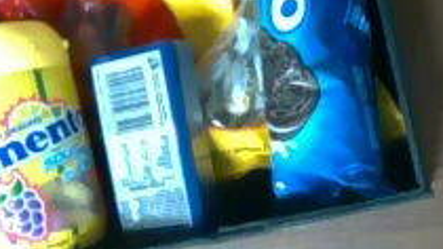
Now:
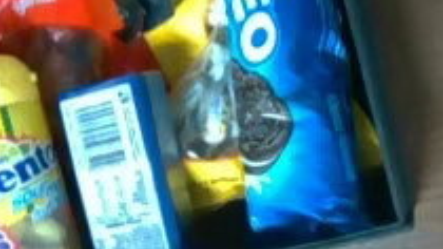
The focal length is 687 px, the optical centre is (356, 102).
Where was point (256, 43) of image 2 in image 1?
[286, 12]
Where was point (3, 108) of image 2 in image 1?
[36, 71]
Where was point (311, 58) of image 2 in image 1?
[337, 30]
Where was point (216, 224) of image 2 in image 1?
[238, 192]
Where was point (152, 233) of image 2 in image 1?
[175, 197]
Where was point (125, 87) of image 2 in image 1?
[155, 53]
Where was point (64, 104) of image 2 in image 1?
[95, 68]
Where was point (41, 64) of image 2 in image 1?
[72, 32]
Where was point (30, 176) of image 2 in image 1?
[61, 138]
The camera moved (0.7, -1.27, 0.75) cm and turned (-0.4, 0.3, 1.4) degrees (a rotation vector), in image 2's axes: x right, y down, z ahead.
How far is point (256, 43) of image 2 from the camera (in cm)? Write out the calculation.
Match in image 1: (286, 12)
Lens distortion: small
Corrected for the turn = (286, 12) rotated by (0.4, -0.3, -1.4) degrees = (280, 9)
Shift in y = 9 − 43 = -34 px
Pixels from centre = 9 − 102 = -93 px
Depth = (focal length × move down − pixels from centre × move ahead) / shift = (687 × (-1.27) − (-93) × 0.75) / (-34) = (-872.49 − (-69.75)) / (-34) = -802.74 / (-34) = 23.6 cm
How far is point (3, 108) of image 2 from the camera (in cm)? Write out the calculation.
Match in image 1: (36, 71)
Lens distortion: small
Corrected for the turn = (36, 71) rotated by (0.4, -0.3, -1.4) degrees = (31, 74)
Shift in y = 74 − 108 = -34 px
Pixels from centre = 74 − 102 = -28 px
Depth = (focal length × move down − pixels from centre × move ahead) / shift = (687 × (-1.27) − (-28) × 0.75) / (-34) = (-872.49 − (-21)) / (-34) = -851.49 / (-34) = 25.0 cm
